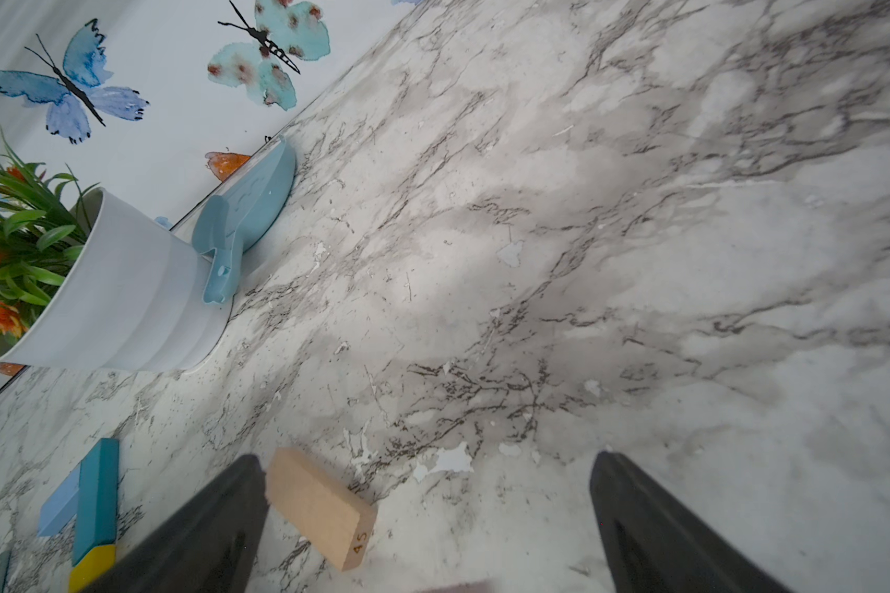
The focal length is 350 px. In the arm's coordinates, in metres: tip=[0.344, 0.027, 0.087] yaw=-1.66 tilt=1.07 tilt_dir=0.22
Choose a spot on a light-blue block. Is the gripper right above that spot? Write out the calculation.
Light-blue block: pixel (60, 501)
Spot straight below the gripper: (511, 486)
Error right in the image ~ -0.418 m
Error up in the image ~ -0.011 m
Image right, in the arm's axes = (cos(yaw), sin(yaw)) = (cos(-1.66), sin(-1.66)) = (-0.089, -0.996)
Image up, in the arm's axes = (-sin(yaw), cos(yaw)) = (0.996, -0.089)
Move = error right * image right + error up * image up = -0.418 * (-0.089, -0.996) + (-0.011) * (0.996, -0.089) = (0.026, 0.417) m
Target = tip + move = (0.344, 0.027) + (0.026, 0.417) = (0.370, 0.444) m
Length of the move = sqrt(0.026**2 + 0.417**2) = 0.418 m
Lined up (within 0.02 m)? 0.418 >= 0.02, so no
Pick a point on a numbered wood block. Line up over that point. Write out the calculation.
Numbered wood block: pixel (320, 506)
Spot straight below the gripper: (511, 486)
Error right in the image ~ -0.101 m
Error up in the image ~ -0.009 m
Image right, in the arm's axes = (cos(yaw), sin(yaw)) = (cos(-1.66), sin(-1.66)) = (-0.089, -0.996)
Image up, in the arm's axes = (-sin(yaw), cos(yaw)) = (0.996, -0.089)
Move = error right * image right + error up * image up = -0.101 * (-0.089, -0.996) + (-0.009) * (0.996, -0.089) = (0.000, 0.101) m
Target = tip + move = (0.344, 0.027) + (0.000, 0.101) = (0.344, 0.128) m
Length of the move = sqrt(0.000**2 + 0.101**2) = 0.101 m
Already lined up (within 0.02 m)? 0.101 >= 0.02, so no
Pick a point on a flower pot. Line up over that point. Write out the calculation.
Flower pot: pixel (123, 293)
Spot straight below the gripper: (511, 486)
Error right in the image ~ -0.237 m
Error up in the image ~ 0.108 m
Image right, in the arm's axes = (cos(yaw), sin(yaw)) = (cos(-1.66), sin(-1.66)) = (-0.089, -0.996)
Image up, in the arm's axes = (-sin(yaw), cos(yaw)) = (0.996, -0.089)
Move = error right * image right + error up * image up = -0.237 * (-0.089, -0.996) + 0.108 * (0.996, -0.089) = (0.129, 0.226) m
Target = tip + move = (0.344, 0.027) + (0.129, 0.226) = (0.473, 0.253) m
Length of the move = sqrt(0.129**2 + 0.226**2) = 0.260 m
Already lined up (within 0.02 m)? 0.260 >= 0.02, so no
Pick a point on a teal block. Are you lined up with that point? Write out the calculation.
Teal block: pixel (98, 476)
Spot straight below the gripper: (511, 486)
Error right in the image ~ -0.363 m
Error up in the image ~ 0.007 m
Image right, in the arm's axes = (cos(yaw), sin(yaw)) = (cos(-1.66), sin(-1.66)) = (-0.089, -0.996)
Image up, in the arm's axes = (-sin(yaw), cos(yaw)) = (0.996, -0.089)
Move = error right * image right + error up * image up = -0.363 * (-0.089, -0.996) + 0.007 * (0.996, -0.089) = (0.039, 0.361) m
Target = tip + move = (0.344, 0.027) + (0.039, 0.361) = (0.383, 0.388) m
Length of the move = sqrt(0.039**2 + 0.361**2) = 0.363 m
Lined up (within 0.02 m)? 0.363 >= 0.02, so no
